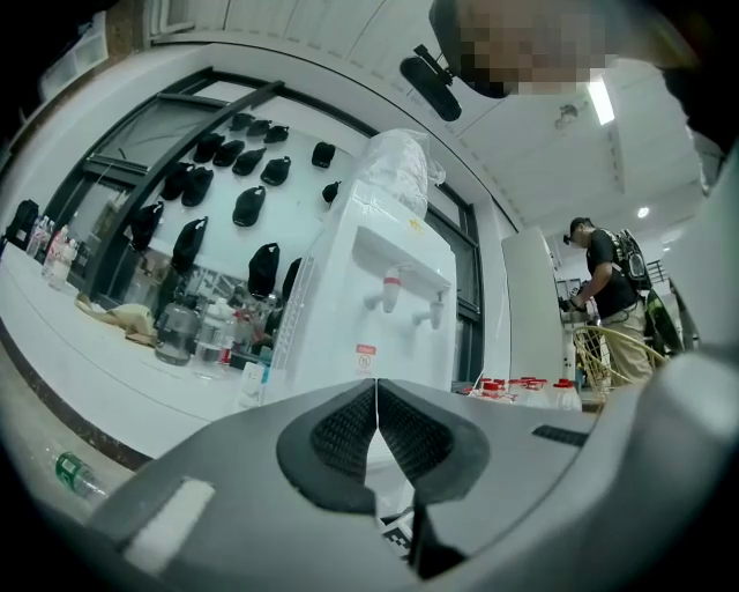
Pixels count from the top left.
Which is further into the scene, point (352, 238) or the upturned jug at (397, 161)? Tell me briefly.
My answer is the upturned jug at (397, 161).

Compute the depth of point (502, 176) in camera coordinates. Report lengths in meters. Tell me briefly.
Roughly 1.727 meters.

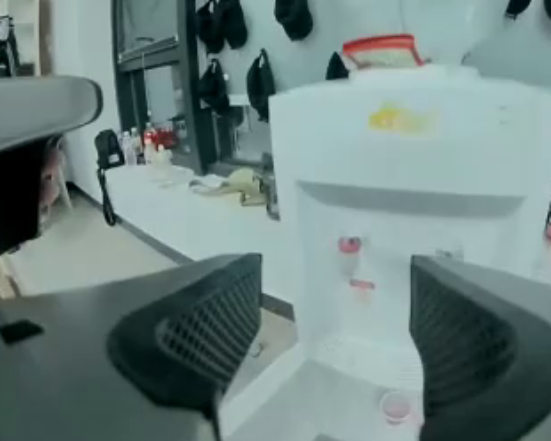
Which is further into the scene, point (278, 240) or point (166, 43)? Tell me briefly.
My answer is point (166, 43).

Compute the depth of point (249, 201) in camera coordinates. Report lengths in meters. Tell me briefly.
Roughly 1.083 meters.

